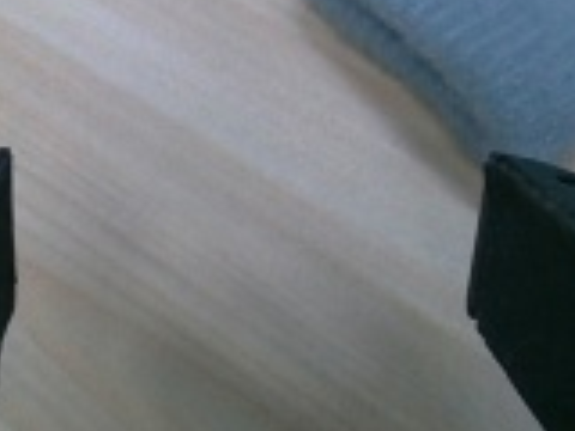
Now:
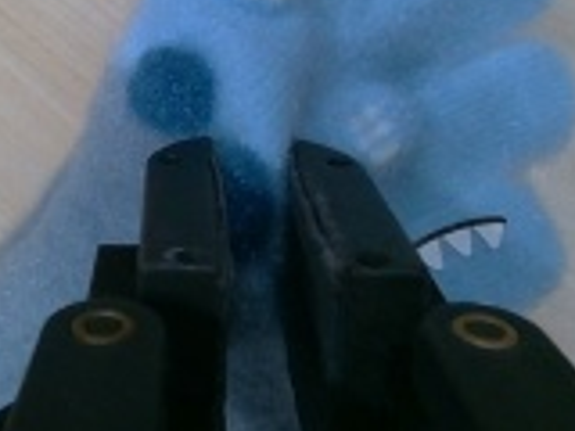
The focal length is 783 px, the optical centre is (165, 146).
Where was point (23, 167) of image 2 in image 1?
out of view
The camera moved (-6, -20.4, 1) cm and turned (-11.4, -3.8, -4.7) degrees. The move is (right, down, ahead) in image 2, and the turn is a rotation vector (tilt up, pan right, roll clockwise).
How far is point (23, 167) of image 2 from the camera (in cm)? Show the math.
In image 1: out of view, so can't triangulate
Depth ~ 18.3 cm
